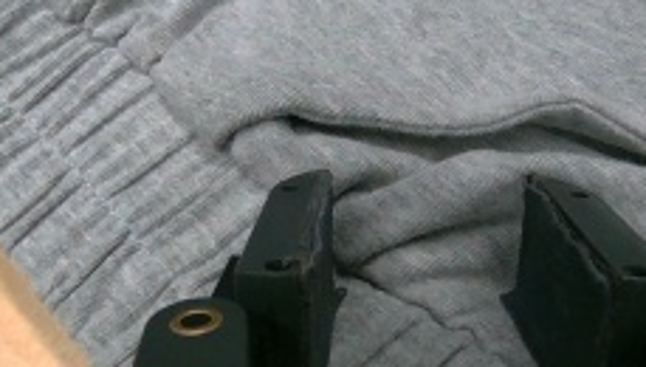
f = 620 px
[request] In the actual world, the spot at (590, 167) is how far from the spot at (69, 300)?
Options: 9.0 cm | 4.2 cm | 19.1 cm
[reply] 9.0 cm
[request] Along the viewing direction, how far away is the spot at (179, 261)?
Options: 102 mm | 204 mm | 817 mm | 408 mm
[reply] 102 mm
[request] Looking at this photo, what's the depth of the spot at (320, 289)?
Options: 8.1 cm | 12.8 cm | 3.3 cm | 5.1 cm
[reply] 8.1 cm
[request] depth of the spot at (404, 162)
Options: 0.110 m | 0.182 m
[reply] 0.110 m
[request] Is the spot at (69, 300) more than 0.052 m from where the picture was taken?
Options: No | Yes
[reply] Yes
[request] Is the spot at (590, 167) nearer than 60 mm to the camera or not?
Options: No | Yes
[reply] No
